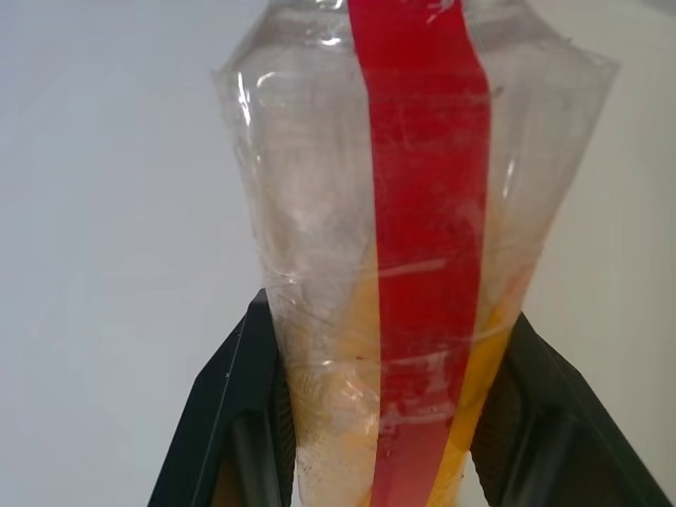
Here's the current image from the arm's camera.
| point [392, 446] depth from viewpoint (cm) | 7 |
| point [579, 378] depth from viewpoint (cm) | 7 |
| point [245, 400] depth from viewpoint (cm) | 6 |
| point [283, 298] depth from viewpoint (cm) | 7 |
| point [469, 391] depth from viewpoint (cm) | 7 |
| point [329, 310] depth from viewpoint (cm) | 6 |
